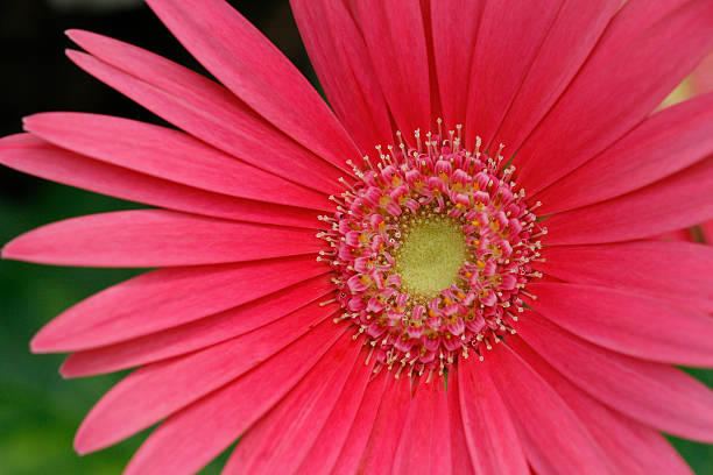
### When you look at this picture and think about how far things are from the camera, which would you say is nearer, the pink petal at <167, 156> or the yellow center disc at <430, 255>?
pink petal

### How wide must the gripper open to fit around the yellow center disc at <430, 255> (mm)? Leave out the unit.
9

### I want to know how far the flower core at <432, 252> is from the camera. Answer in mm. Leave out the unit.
144

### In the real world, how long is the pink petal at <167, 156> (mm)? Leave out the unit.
36

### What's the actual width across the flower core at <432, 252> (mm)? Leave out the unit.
29

